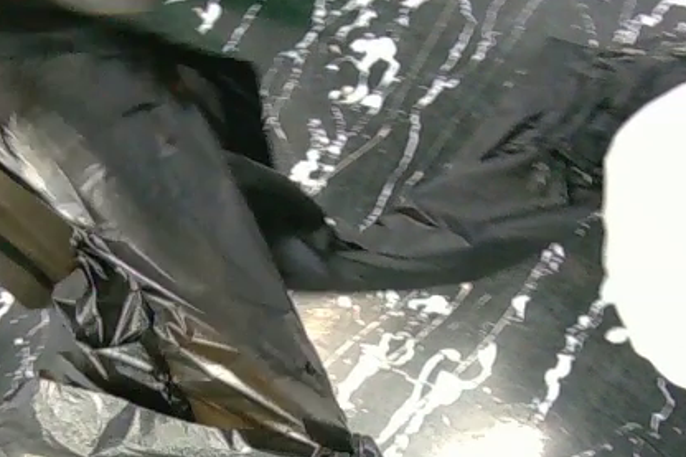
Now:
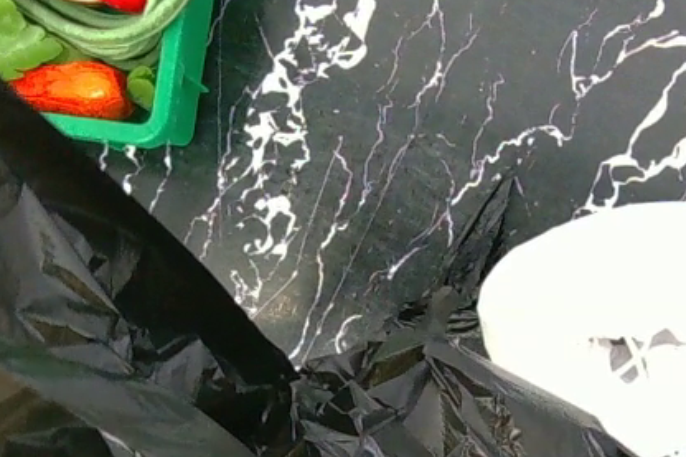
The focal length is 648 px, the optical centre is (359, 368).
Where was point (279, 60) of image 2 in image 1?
out of view
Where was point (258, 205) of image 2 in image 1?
[355, 46]
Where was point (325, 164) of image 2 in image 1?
[443, 5]
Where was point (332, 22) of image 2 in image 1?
out of view
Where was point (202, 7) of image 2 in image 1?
out of view
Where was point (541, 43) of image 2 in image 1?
out of view
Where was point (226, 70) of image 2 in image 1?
out of view
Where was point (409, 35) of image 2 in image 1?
out of view
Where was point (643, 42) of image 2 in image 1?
out of view
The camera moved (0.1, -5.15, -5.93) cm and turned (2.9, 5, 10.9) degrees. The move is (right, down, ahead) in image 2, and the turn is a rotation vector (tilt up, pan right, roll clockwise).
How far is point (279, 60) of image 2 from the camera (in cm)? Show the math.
Match in image 1: out of view, so can't triangulate
Depth by eye ≈ 43.6 cm
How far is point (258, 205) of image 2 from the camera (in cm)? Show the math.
Match in image 1: (355, 46)
Lens distortion: small
Without the rotation = (355, 46) rotated by (-2.9, -5, -10.9) degrees = (242, 95)
Disparity in y = 95 − 205 = -110 px
Pixels from centre = 95 − 368 = -273 px
Depth = (focal length × move down − pixels from centre × move ahead) / disparity = (648 × (-5.15) − (-273) × (-5.93)) / (-110) = (-3337.2 − 1618.89) / (-110) = -4956.09 / (-110) = 45.1 cm
